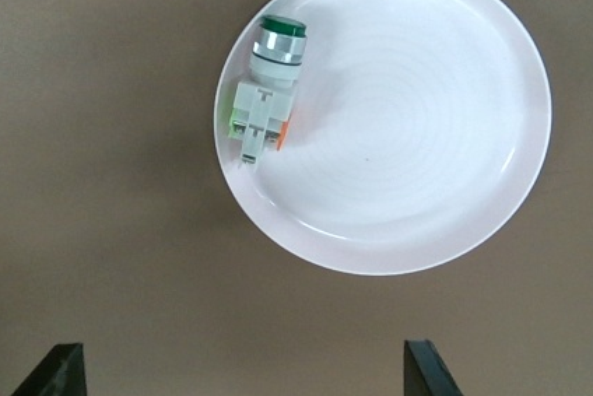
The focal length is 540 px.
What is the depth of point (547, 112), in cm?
28.7
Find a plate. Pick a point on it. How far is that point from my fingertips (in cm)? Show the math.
Where the fingertips would meet: at (244, 351), depth ≈ 16.4 cm
Plate: at (414, 149), depth ≈ 31.8 cm
Ahead = object depth - fingertip depth = 31.8 - 16.4 = 15.4 cm
Right of the fingertips ≈ 9.0 cm
Down from the fingertips ≈ -6.3 cm
Straight-line distance = sqrt(ahead^2 + right^2 + down^2) = sqrt(15.4^2 + 9.0^2 + (-6.3)^2) = 18.9 cm
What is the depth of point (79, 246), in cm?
37.4
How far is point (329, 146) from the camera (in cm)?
32.4
